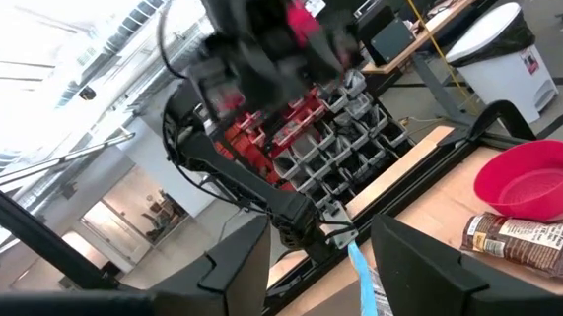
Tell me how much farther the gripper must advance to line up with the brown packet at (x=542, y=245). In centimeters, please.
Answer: 20.2 cm
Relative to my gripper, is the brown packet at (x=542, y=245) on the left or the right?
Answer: Right
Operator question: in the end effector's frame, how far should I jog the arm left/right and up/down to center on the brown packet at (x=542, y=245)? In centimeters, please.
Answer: Right: 26.9 cm, then down: 14.2 cm
